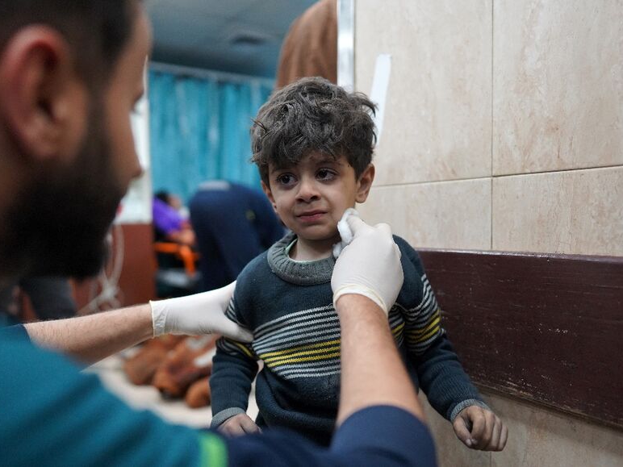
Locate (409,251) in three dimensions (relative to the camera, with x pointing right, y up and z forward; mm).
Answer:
(170, -31, 869)

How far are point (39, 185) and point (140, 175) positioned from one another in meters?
0.09

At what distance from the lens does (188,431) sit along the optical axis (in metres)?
0.38

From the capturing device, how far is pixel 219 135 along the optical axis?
4.83m

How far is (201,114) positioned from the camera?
4.73 meters

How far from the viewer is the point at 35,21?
0.36m

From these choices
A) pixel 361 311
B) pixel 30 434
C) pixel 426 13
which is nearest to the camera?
pixel 30 434

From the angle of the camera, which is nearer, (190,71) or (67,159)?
(67,159)

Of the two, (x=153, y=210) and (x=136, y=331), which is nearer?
(x=136, y=331)

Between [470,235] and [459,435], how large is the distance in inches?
15.4

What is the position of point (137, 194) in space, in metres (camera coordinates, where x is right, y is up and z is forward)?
(-1.19, 0.27, 3.46)

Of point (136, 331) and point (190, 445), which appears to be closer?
point (190, 445)

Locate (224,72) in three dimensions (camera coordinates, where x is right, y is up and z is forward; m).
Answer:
(-0.83, 1.54, 4.83)

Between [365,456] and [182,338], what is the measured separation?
2275 millimetres

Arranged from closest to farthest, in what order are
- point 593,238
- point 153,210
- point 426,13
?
point 593,238 → point 426,13 → point 153,210

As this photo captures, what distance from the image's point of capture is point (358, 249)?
71 cm

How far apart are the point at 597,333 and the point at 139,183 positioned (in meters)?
3.22

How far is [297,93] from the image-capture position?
833 mm

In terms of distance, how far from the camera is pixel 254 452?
1.26 ft

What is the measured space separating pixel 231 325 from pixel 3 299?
1073mm

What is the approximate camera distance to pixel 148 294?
351 centimetres

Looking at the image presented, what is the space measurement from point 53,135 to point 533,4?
80cm

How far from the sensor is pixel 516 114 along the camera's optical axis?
2.89 feet
